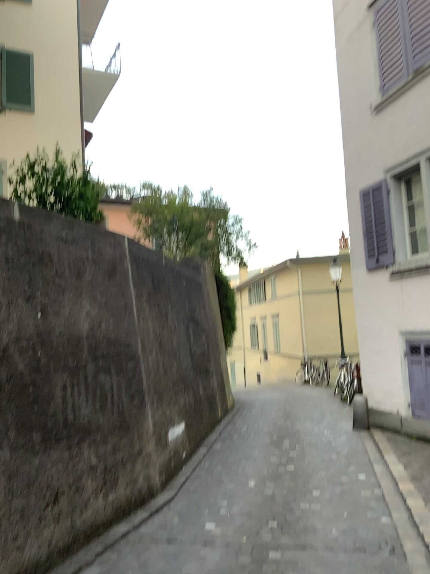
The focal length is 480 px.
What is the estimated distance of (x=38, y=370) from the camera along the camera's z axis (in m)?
3.55

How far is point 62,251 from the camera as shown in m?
4.11

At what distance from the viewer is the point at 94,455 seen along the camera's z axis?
4035mm

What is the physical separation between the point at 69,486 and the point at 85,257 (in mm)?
1946

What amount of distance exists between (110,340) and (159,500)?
5.46ft

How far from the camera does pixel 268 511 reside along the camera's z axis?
14.1ft

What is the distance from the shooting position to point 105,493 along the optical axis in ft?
13.4

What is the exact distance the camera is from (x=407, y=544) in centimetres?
361

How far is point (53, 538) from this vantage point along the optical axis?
3.38 metres

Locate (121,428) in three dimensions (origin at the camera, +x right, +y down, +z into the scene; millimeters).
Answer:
(-910, 1368, 4570)

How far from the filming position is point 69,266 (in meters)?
4.17

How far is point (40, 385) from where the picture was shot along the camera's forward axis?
354cm

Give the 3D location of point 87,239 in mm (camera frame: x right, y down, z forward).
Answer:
(-1198, -423, 4445)

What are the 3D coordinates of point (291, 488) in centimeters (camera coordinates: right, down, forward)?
(76, 206, 483)
